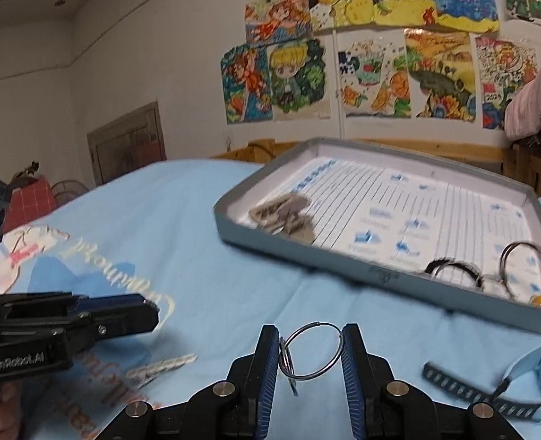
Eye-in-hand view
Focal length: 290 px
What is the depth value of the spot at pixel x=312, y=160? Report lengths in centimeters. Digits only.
46.0
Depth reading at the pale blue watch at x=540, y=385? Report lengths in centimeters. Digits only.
10.3
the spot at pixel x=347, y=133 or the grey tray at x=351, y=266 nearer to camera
grey tray at x=351, y=266
